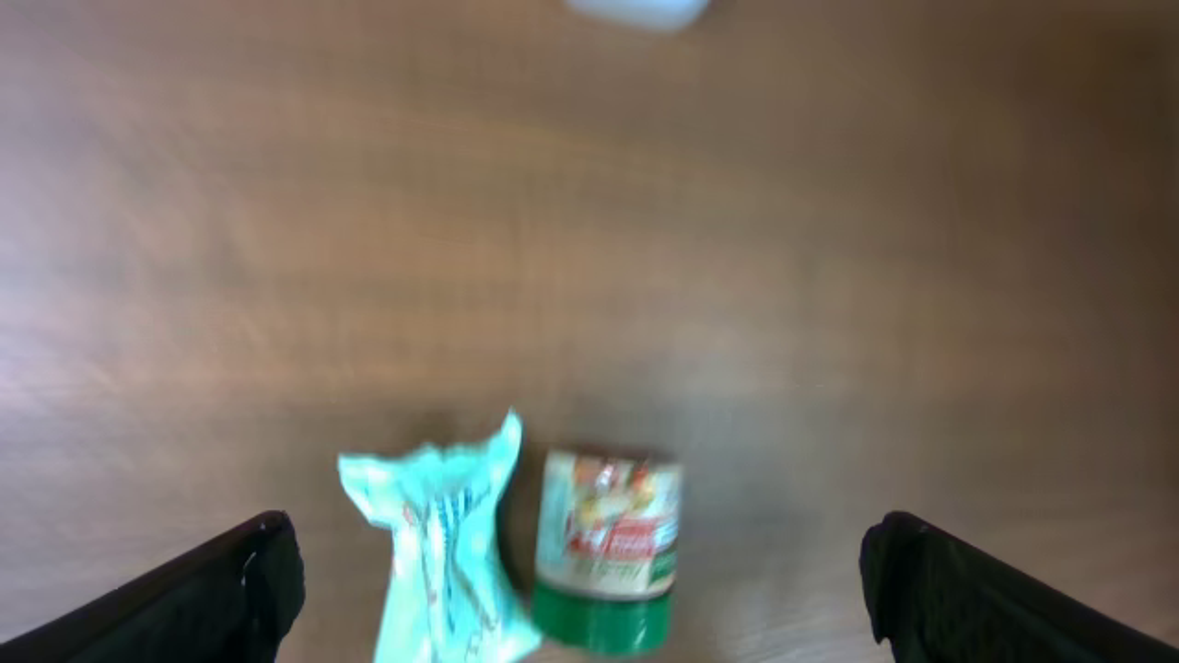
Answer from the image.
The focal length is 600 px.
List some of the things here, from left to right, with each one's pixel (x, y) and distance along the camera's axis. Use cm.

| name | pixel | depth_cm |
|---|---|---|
| teal plastic packet | [450, 595] | 26.6 |
| jar with green lid | [608, 525] | 27.2 |

